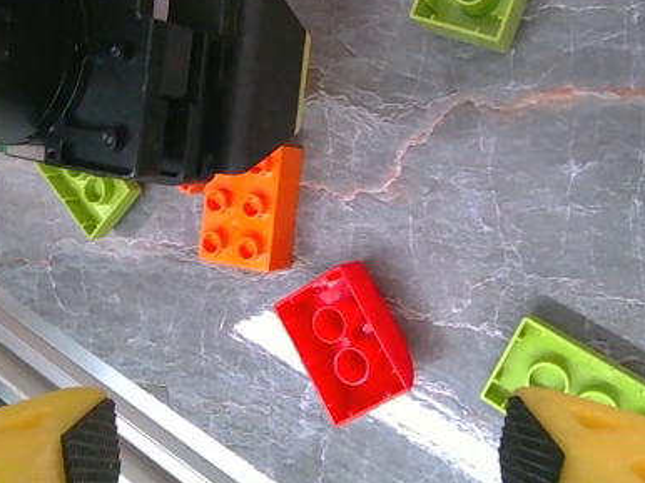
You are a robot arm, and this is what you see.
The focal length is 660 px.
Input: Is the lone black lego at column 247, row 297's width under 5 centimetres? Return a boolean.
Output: can't see any lone black lego
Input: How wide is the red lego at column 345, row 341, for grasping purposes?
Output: 3.5 centimetres
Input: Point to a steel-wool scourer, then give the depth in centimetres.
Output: steel-wool scourer not found
